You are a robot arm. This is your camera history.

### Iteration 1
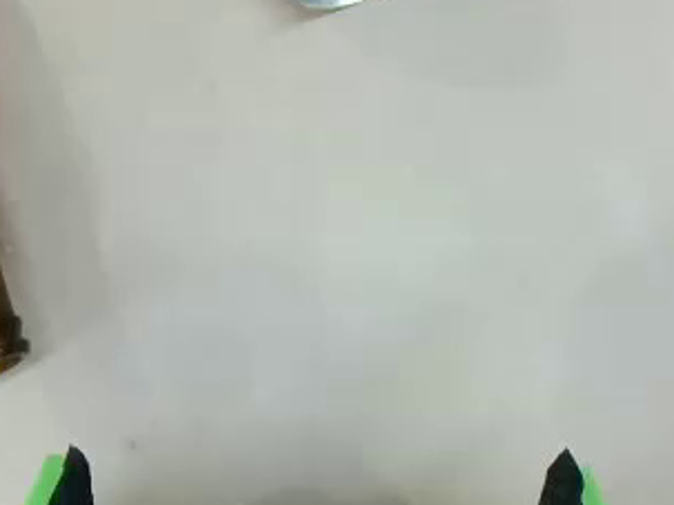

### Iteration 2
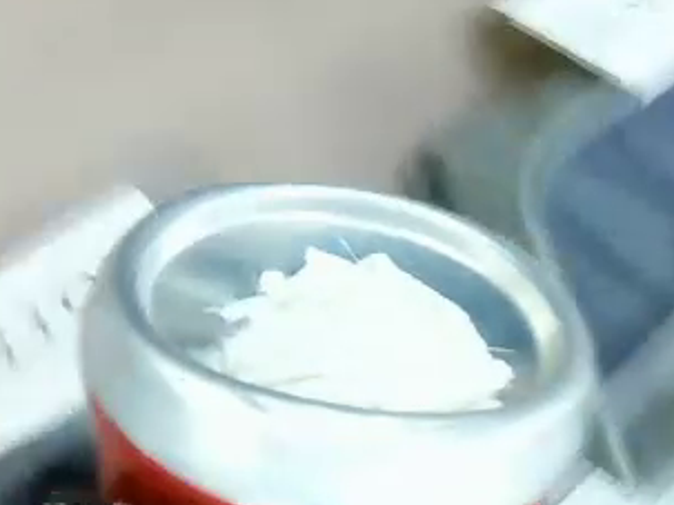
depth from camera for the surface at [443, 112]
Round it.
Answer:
Approximately 0.45 m.
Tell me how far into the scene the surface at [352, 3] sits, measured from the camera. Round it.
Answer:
Approximately 0.43 m.
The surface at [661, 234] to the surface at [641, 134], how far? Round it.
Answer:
Approximately 0.07 m.
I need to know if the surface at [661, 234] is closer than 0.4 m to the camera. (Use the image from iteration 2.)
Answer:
No.
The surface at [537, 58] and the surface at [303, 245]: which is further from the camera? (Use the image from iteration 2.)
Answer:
The surface at [537, 58].
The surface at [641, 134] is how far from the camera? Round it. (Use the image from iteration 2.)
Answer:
Approximately 0.51 m.
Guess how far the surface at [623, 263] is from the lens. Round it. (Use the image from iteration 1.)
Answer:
Approximately 0.24 m.
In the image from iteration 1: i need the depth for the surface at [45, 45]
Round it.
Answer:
Approximately 0.26 m.
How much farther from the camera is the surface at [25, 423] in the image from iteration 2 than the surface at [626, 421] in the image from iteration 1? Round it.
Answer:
0.04 m.
